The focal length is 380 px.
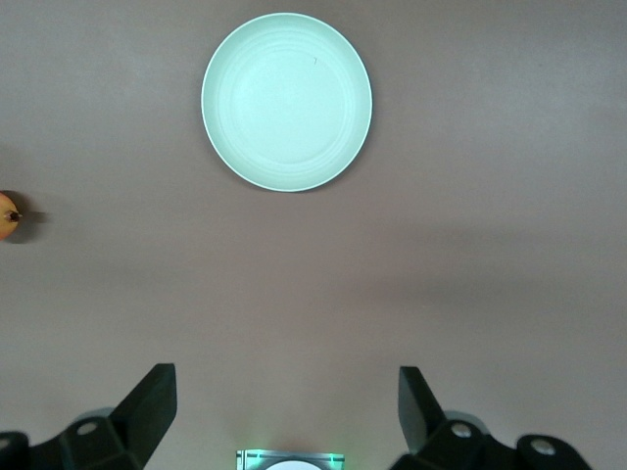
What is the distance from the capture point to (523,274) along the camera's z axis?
591mm

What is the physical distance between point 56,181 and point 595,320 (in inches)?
34.14

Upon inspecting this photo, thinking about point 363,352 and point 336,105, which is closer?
point 336,105

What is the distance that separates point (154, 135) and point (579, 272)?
0.677m

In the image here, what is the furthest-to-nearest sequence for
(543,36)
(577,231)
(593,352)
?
(593,352) > (577,231) > (543,36)

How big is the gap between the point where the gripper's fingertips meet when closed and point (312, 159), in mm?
413

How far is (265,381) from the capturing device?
25.14 inches

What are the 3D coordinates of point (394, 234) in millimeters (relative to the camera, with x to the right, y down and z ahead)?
(118, -3, 574)

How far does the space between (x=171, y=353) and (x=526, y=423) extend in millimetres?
628

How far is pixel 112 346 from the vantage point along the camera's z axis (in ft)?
2.034

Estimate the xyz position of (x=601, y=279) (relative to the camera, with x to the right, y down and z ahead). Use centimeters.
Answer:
(45.2, 6.8, 59.5)

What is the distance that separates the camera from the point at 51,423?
0.658 meters

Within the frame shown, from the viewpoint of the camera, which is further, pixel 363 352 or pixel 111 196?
pixel 363 352

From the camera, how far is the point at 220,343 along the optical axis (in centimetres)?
62.0

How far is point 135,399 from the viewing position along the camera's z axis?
0.121 metres

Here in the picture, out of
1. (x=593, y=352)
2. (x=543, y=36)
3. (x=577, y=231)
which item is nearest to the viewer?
(x=543, y=36)

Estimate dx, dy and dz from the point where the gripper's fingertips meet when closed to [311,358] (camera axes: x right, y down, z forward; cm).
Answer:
(0.3, 14.3, 46.4)

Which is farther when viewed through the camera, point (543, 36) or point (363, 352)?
point (363, 352)

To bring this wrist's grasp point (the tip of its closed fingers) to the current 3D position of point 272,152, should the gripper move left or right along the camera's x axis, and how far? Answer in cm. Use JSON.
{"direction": "left", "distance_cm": 5.0}

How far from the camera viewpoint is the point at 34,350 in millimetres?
620

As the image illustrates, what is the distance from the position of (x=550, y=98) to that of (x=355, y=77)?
0.904ft

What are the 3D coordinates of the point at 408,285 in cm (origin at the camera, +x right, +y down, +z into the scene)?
(14.4, 7.7, 59.5)

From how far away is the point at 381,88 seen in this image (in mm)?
520

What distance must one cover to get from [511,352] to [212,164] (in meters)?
0.567

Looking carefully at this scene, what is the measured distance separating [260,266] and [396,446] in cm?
41.2

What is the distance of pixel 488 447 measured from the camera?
0.101 m

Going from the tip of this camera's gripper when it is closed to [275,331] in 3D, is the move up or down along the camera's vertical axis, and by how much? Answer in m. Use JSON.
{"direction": "down", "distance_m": 0.094}
